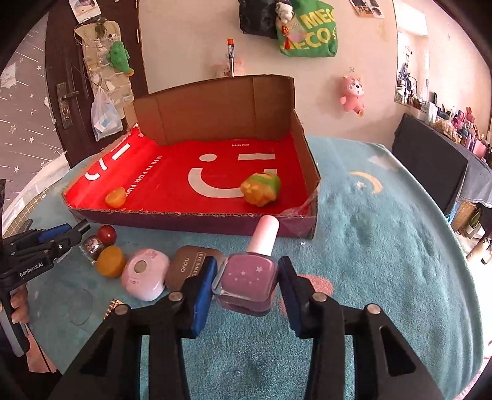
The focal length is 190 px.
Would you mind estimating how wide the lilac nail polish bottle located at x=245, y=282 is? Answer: The real width of the lilac nail polish bottle located at x=245, y=282 is roughly 3 centimeters.
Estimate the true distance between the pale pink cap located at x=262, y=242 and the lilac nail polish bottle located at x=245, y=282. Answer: The segment joining the pale pink cap located at x=262, y=242 and the lilac nail polish bottle located at x=245, y=282 has a length of 3 centimeters.
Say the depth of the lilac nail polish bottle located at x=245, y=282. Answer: The distance from the camera to the lilac nail polish bottle located at x=245, y=282 is 10 centimeters.
